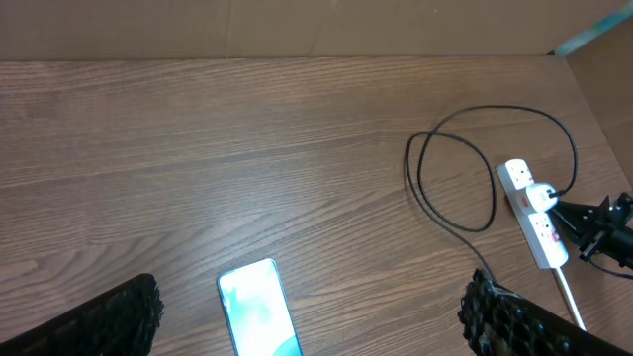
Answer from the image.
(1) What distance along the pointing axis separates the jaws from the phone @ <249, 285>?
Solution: 0.237 m
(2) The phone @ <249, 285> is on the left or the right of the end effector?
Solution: left
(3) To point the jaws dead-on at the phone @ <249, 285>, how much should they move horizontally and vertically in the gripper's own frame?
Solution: left 0.086 m / down 0.230 m
